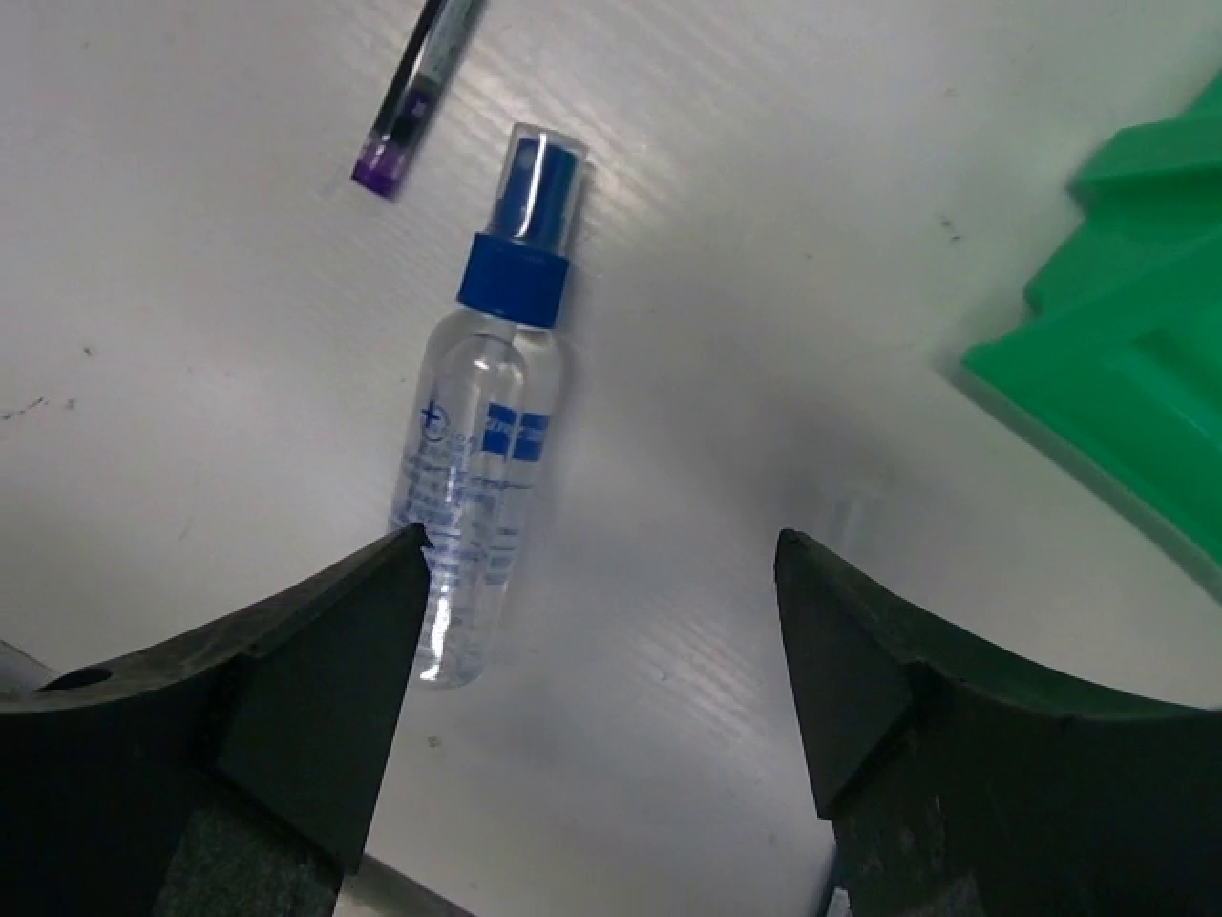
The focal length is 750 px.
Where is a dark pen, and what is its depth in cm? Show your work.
Location: (422, 77)
Endpoints: (392, 80), (435, 100)
Size in pixels = sqrt((435 - 392)^2 + (100 - 80)^2) = 47 px
Physical size ≈ 1.0 cm
Distance from the camera = focal length * physical size / size in pixels = 750 * 1.0 / 47 = 16.0 cm
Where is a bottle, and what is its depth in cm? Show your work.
Location: (493, 367)
Endpoints: (420, 682), (548, 131)
Size in pixels = sqrt((548 - 420)^2 + (682 - 131)^2) = 566 px
Physical size ≈ 14.1 cm
Distance from the camera = focal length * physical size / size in pixels = 750 * 14.1 / 566 = 18.7 cm
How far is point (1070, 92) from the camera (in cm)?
17.3
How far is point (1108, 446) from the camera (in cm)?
16.2
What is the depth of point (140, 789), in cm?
6.3
